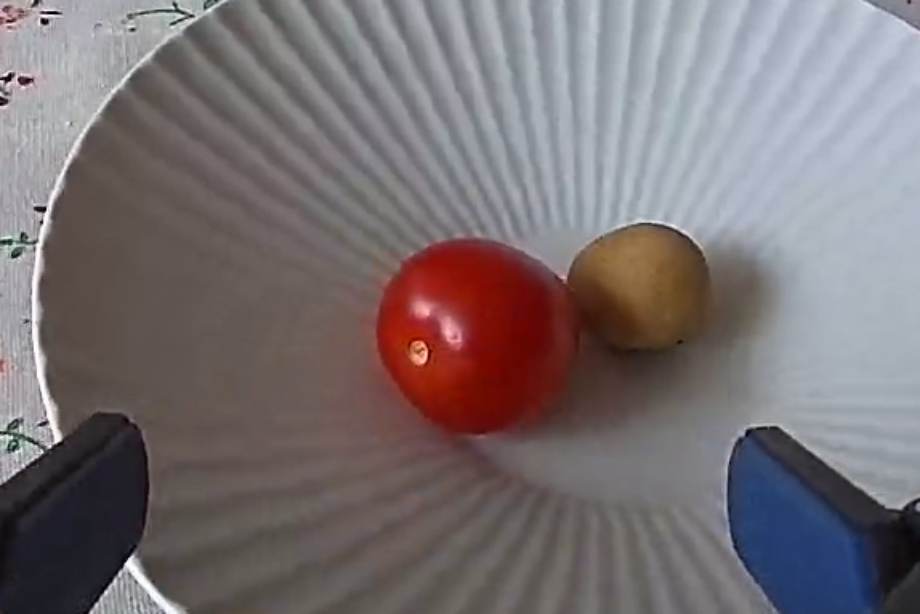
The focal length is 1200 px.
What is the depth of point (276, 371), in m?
0.212
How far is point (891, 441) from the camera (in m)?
0.211
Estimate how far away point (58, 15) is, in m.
0.315
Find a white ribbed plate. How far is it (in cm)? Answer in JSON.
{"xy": [540, 593], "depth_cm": 18.5}
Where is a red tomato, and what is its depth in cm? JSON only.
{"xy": [478, 326], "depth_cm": 20.7}
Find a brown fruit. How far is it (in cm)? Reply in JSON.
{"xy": [638, 282], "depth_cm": 22.6}
